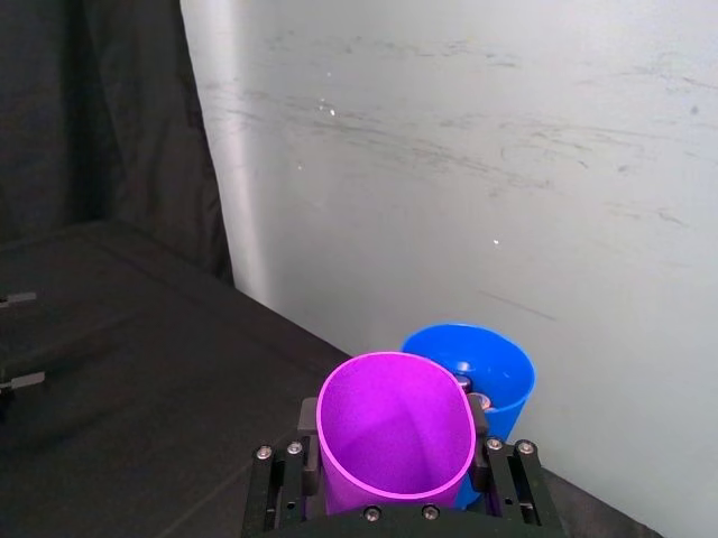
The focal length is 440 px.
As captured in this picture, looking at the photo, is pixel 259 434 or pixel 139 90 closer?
pixel 259 434

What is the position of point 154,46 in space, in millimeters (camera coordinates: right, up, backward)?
(-353, 387, -759)

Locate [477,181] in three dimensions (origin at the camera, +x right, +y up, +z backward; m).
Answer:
(0.169, 0.126, -0.627)

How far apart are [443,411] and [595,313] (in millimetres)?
516

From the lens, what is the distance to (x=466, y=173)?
632 millimetres

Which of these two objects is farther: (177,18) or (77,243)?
(177,18)

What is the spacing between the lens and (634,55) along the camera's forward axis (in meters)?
0.461

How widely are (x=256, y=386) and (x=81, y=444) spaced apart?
153 mm

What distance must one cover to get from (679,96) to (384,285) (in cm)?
51.3

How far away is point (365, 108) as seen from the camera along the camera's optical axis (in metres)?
0.703

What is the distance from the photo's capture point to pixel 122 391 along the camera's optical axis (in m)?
0.424

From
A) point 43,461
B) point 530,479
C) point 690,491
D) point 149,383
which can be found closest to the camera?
point 530,479

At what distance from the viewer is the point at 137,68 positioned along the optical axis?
2.494 ft

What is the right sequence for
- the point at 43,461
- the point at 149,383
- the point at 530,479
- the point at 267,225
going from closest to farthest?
the point at 530,479
the point at 43,461
the point at 149,383
the point at 267,225

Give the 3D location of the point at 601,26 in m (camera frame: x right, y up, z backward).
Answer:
(0.261, 0.261, -0.469)

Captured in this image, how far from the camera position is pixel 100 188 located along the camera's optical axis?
0.793 m

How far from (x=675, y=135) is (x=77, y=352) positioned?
2.226 feet

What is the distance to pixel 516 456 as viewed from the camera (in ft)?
0.449

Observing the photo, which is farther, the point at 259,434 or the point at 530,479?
the point at 259,434

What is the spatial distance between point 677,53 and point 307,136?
552mm

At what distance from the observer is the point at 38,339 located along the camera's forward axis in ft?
1.604

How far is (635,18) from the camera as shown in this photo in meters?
0.449

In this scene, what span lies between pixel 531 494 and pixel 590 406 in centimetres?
61.5
